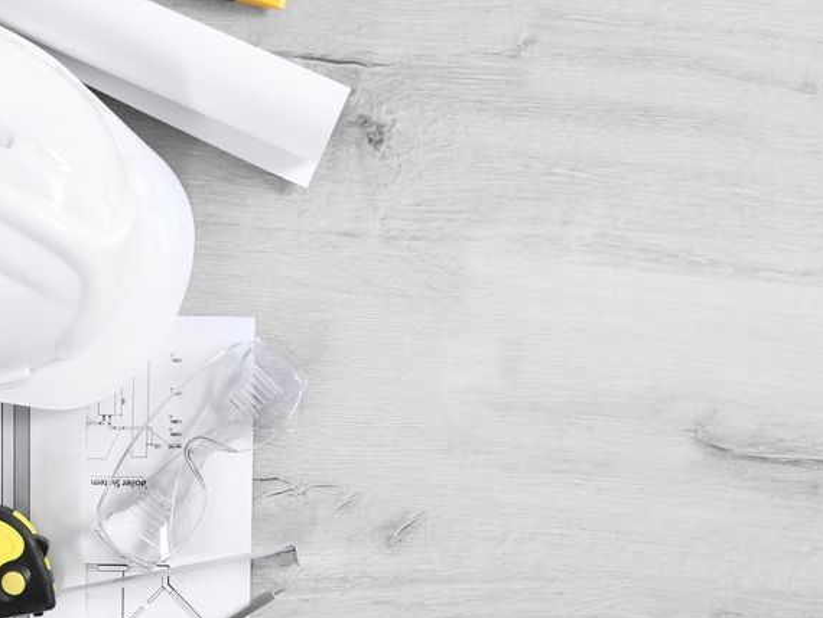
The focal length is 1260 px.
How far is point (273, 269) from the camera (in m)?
0.783
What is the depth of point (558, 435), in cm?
78.9
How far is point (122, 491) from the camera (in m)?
0.782
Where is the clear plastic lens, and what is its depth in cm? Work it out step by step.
Pixel: (210, 433)
Edges: (114, 549), (279, 350)
Span in the image = sqrt((279 - 114)^2 + (549 - 350)^2) = 259 px
Actual span ≈ 16.0 cm
Depth = focal length * actual span / span in the image = 1260 * 16.0 / 259 = 77.8 cm
